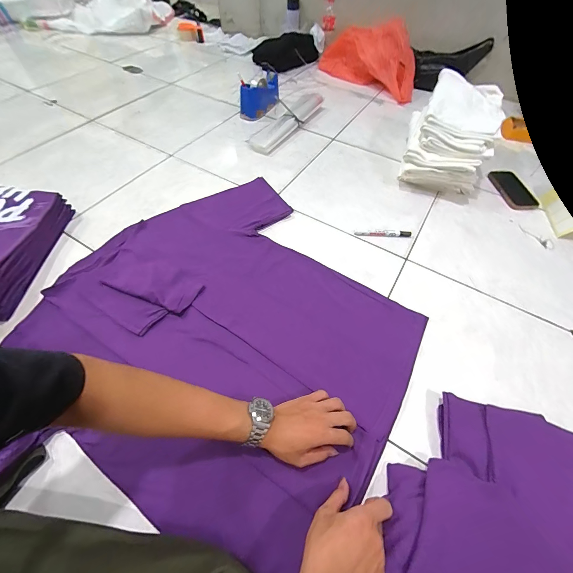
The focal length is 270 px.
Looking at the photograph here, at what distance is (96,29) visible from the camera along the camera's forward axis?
149.8 cm

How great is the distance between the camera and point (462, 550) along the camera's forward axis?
12.88 inches

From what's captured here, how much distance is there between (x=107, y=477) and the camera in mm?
406

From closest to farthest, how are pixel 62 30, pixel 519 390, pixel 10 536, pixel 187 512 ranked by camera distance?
pixel 10 536 < pixel 187 512 < pixel 519 390 < pixel 62 30

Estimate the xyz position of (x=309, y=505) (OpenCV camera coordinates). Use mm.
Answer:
(34, 322, 392)

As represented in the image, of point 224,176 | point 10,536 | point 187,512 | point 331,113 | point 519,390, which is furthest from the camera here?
point 331,113

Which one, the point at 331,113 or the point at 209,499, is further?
the point at 331,113

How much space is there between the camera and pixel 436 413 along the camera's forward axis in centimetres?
46.4

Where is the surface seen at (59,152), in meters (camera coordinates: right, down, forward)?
(-0.766, -0.451, 0.896)

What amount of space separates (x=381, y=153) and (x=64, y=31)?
2074mm

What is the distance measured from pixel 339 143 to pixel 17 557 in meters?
1.10

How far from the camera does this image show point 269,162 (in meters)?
0.85

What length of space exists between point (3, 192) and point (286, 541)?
93.0 cm

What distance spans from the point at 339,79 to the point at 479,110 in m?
0.70

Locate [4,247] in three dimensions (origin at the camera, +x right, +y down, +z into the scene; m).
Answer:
(-0.610, -0.085, 0.575)

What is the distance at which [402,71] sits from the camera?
3.173 feet

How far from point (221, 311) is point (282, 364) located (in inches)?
6.80

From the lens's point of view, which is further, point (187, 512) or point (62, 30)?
point (62, 30)

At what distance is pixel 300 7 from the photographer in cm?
105.9

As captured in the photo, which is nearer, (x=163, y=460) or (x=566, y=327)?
(x=163, y=460)

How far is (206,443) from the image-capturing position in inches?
17.46

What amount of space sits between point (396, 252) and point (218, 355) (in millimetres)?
484

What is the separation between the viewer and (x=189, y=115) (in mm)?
1025
